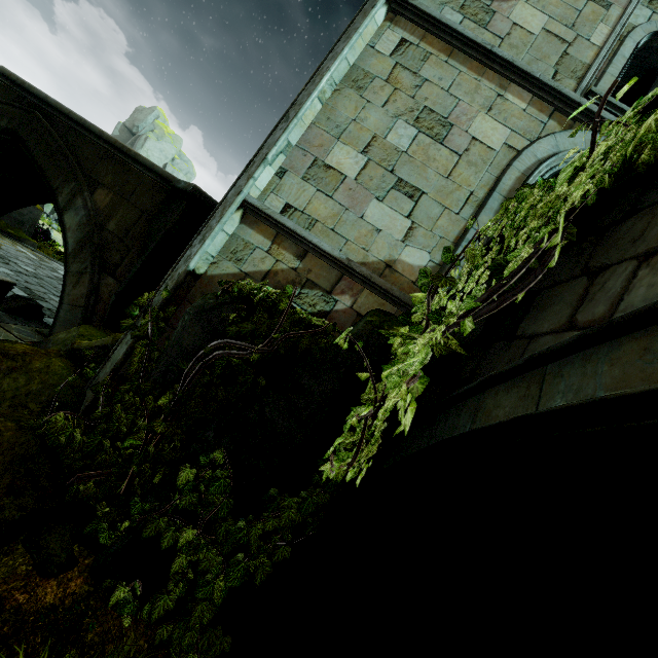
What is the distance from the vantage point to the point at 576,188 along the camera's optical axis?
1.93 m

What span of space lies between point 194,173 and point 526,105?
52.1 m

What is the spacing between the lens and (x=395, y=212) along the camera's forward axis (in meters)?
5.46

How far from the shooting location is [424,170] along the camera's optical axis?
5.54 m

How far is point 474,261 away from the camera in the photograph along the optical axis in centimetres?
294

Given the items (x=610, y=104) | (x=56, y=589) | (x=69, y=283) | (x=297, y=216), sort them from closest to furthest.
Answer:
(x=56, y=589), (x=297, y=216), (x=610, y=104), (x=69, y=283)

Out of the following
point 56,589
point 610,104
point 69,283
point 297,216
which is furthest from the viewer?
point 69,283

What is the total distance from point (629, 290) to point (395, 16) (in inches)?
269

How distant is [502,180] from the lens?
549cm

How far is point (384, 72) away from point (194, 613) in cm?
809

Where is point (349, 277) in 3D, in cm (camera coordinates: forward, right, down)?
(531, 32, -84)

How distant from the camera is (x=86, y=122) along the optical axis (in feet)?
26.2

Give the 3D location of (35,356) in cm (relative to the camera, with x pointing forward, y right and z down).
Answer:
(484, -432, 40)

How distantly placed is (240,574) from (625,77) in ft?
42.5

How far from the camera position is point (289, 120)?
550 centimetres

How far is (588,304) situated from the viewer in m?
1.80

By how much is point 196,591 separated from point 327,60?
26.1 feet

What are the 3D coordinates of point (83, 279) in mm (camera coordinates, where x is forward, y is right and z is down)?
(7590, -5657, -1150)

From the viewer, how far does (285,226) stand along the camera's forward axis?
529 centimetres

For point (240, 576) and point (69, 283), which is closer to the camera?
point (240, 576)

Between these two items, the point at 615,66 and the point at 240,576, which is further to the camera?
the point at 615,66

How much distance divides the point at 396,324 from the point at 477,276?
187 cm

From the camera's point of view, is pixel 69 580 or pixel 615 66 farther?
pixel 615 66
